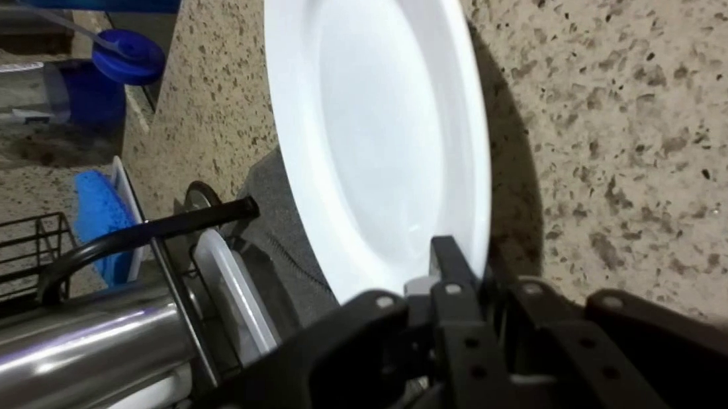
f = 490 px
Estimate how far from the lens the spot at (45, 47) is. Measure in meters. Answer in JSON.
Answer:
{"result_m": 0.670}
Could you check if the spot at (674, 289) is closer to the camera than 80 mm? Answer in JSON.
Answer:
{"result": false}
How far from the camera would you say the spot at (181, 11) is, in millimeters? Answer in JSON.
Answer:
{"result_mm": 411}
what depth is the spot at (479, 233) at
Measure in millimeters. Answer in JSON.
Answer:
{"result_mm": 146}
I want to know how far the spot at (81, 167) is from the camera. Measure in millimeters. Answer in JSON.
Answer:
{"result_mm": 614}
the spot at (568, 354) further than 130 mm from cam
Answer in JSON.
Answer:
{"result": false}
